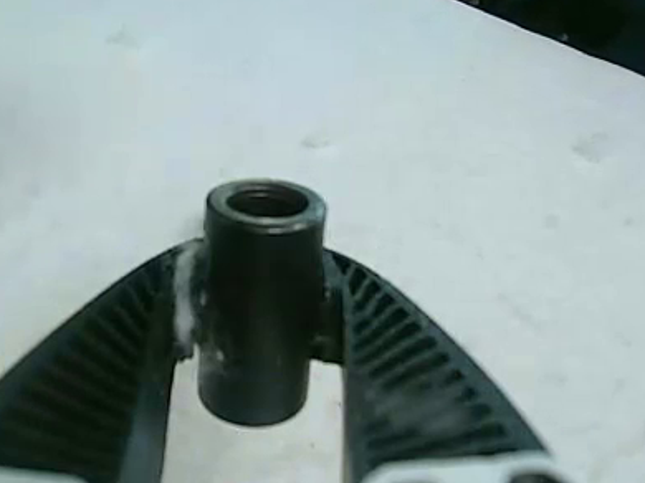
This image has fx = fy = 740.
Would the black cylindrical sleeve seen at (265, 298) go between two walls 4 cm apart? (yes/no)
yes

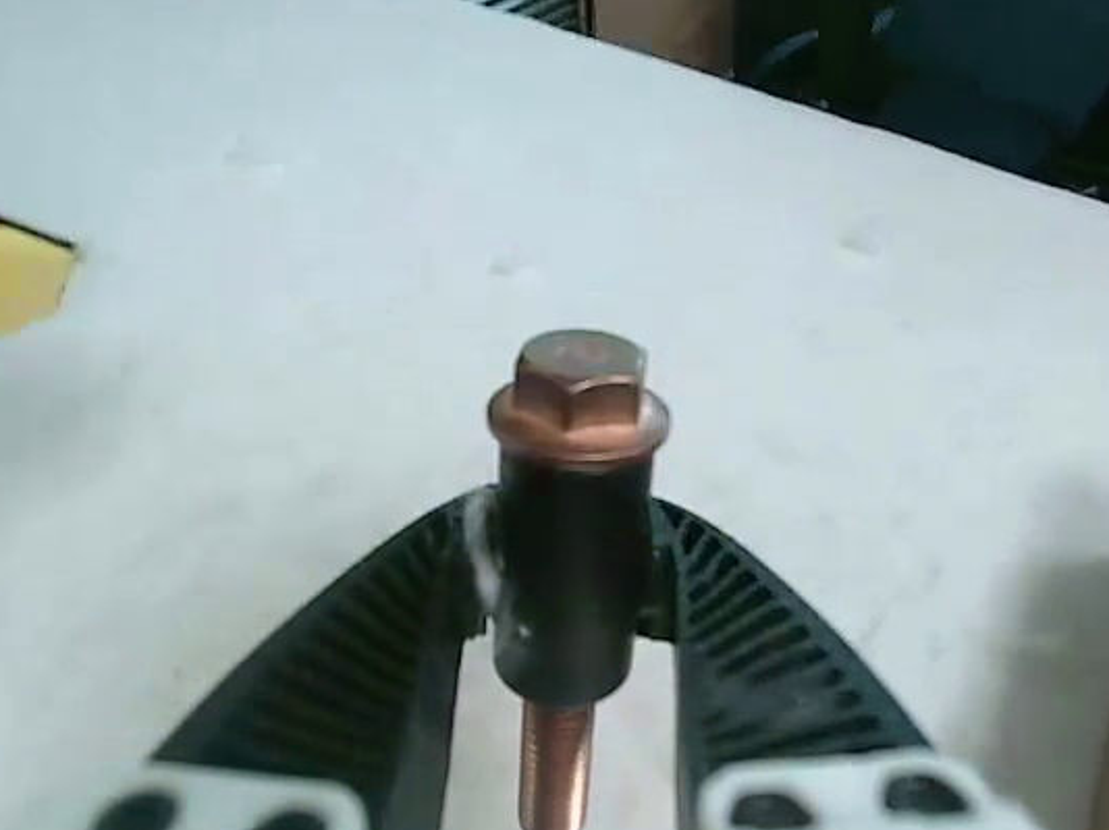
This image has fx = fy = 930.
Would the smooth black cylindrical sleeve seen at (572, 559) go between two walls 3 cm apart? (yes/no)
yes

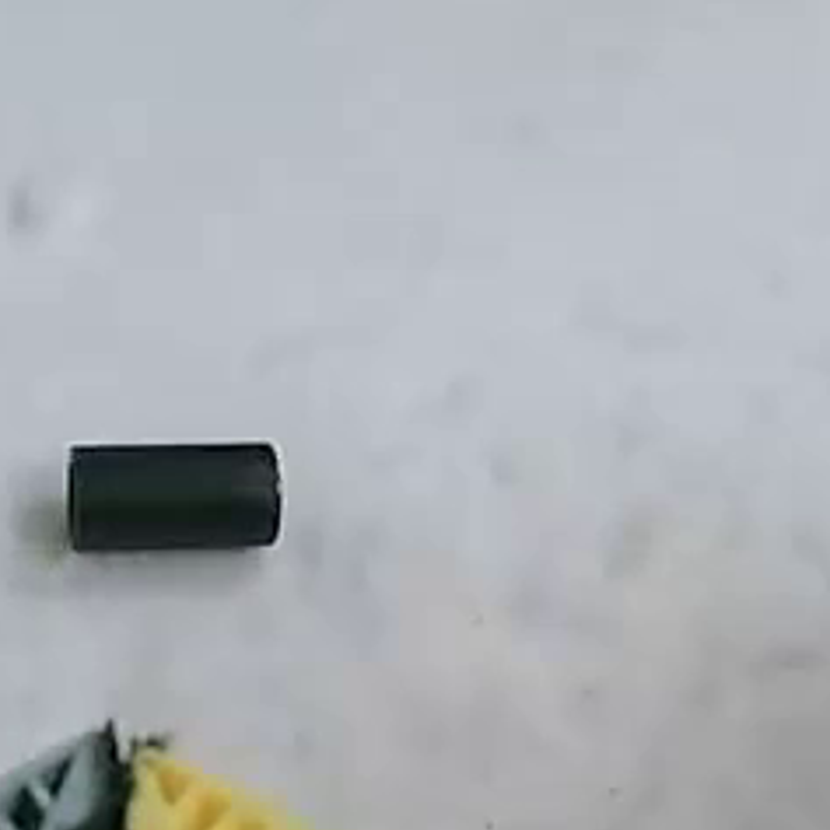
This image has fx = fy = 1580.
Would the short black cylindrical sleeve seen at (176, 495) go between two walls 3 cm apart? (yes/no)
yes

